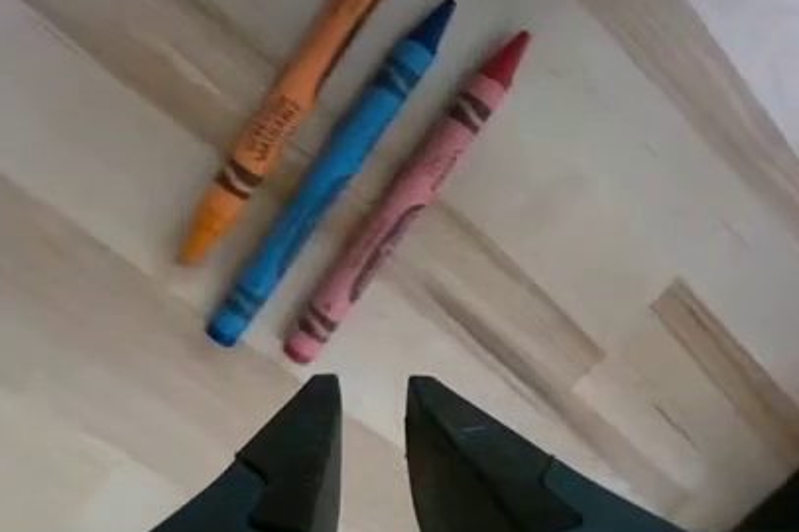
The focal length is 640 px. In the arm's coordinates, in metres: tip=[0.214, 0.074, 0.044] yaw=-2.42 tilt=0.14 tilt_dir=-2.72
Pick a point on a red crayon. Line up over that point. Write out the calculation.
Red crayon: pixel (412, 196)
Where the gripper would land: (341, 292)
Gap right in the image ≈ 0.017 m
Gap up in the image ≈ 0.024 m
Image right, in the arm's axes = (cos(yaw), sin(yaw)) = (cos(-2.42), sin(-2.42)) = (-0.751, -0.661)
Image up, in the arm's axes = (-sin(yaw), cos(yaw)) = (0.661, -0.751)
Move = gap right × image right + gap up × image up = 0.017 × (-0.751, -0.661) + 0.024 × (0.661, -0.751) = (0.003, -0.029) m
Target = tip + move = (0.214, 0.074) + (0.003, -0.029) = (0.217, 0.045) m
Length of the move = √(0.003² + (-0.029)²) = 0.029 m
Lined up before the move (within 0.02 m)? 0.029 ≥ 0.02, so no
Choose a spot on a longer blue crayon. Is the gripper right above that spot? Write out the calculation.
Longer blue crayon: pixel (355, 138)
Where the gripper would land: (341, 292)
Gap right in the image ≈ 0.003 m
Gap up in the image ≈ 0.038 m
Image right, in the arm's axes = (cos(yaw), sin(yaw)) = (cos(-2.42), sin(-2.42)) = (-0.751, -0.661)
Image up, in the arm's axes = (-sin(yaw), cos(yaw)) = (0.661, -0.751)
Move = gap right × image right + gap up × image up = 0.003 × (-0.751, -0.661) + 0.038 × (0.661, -0.751) = (0.023, -0.031) m
Target = tip + move = (0.214, 0.074) + (0.023, -0.031) = (0.237, 0.043) m
Length of the move = √(0.023² + (-0.031)²) = 0.039 m
Lined up (within 0.02 m)? 0.039 ≥ 0.02, so no
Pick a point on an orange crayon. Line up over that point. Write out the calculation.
Orange crayon: pixel (337, 38)
Where the gripper would land: (341, 292)
Gap right in the image ≈ -0.002 m
Gap up in the image ≈ 0.059 m
Image right, in the arm's axes = (cos(yaw), sin(yaw)) = (cos(-2.42), sin(-2.42)) = (-0.751, -0.661)
Image up, in the arm's axes = (-sin(yaw), cos(yaw)) = (0.661, -0.751)
Move = gap right × image right + gap up × image up = -0.002 × (-0.751, -0.661) + 0.059 × (0.661, -0.751) = (0.041, -0.043) m
Target = tip + move = (0.214, 0.074) + (0.041, -0.043) = (0.255, 0.031) m
Length of the move = √(0.041² + (-0.043)²) = 0.059 m
Lined up before the move (within 0.02 m)? 0.059 ≥ 0.02, so no
